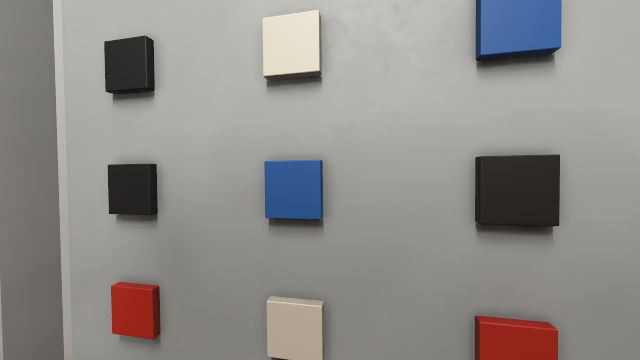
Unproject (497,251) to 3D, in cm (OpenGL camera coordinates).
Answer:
(24.1, -9.7, -34.1)

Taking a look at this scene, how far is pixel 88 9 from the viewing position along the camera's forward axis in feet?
1.549

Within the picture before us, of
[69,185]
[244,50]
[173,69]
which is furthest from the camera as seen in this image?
[69,185]

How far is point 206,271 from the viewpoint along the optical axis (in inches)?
17.06

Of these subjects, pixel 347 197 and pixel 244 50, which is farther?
pixel 244 50

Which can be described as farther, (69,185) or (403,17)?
(69,185)

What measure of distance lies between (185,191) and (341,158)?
0.279 meters

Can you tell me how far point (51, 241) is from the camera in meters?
0.632

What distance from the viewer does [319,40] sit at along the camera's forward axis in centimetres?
36.9

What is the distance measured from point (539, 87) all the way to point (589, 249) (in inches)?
8.54

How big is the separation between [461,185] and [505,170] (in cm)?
5.3

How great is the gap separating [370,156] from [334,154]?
5.4 cm

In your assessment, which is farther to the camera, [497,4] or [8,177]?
[8,177]

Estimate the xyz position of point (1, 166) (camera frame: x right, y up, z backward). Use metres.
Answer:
(-0.696, 0.030, -0.548)

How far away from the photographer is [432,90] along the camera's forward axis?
353mm

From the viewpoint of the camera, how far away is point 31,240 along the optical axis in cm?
59.5

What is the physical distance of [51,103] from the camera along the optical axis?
2.080 ft

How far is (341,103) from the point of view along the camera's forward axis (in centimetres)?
37.9

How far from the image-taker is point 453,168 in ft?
1.148

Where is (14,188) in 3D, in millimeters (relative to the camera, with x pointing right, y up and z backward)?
(-692, -19, -568)

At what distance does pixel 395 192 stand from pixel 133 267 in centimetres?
48.8

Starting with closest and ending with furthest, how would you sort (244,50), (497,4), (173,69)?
(497,4), (244,50), (173,69)

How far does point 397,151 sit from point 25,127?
83.5cm
